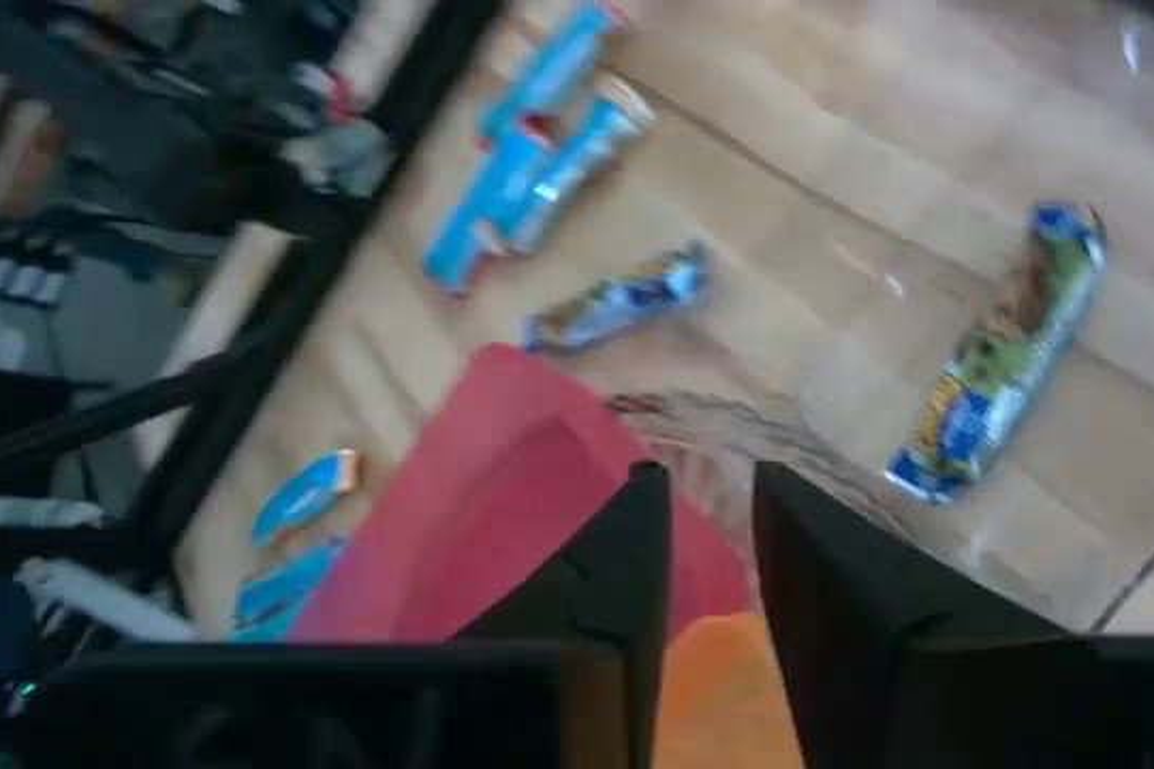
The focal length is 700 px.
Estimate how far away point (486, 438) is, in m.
0.42
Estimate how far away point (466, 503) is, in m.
0.44
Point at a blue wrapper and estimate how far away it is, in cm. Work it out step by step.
Location: (996, 372)
Edge pixels: (922, 498), (1090, 210)
Apparent span = √((1090 − 922)² + (498 − 210)²) = 333 px
Actual span ≈ 13.1 cm
Depth = focal length × actual span / apparent span = 700 × 13.1 / 333 = 27.5 cm
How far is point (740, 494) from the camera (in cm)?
34.7
